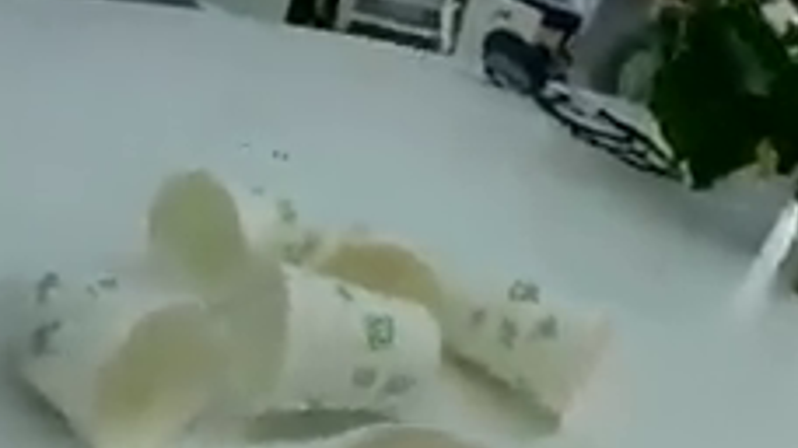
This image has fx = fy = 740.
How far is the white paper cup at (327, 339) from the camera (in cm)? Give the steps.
True size ≈ 5.8 cm
Edge pixels: (327, 278), (327, 411)
Apparent size = 411 - 278 = 133 px
Distance from the camera = focal length × true size / apparent size = 740 × 5.8 / 133 = 32.3 cm
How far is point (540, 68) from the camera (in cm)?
113.4
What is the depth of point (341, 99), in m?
0.84
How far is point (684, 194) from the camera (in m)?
0.93
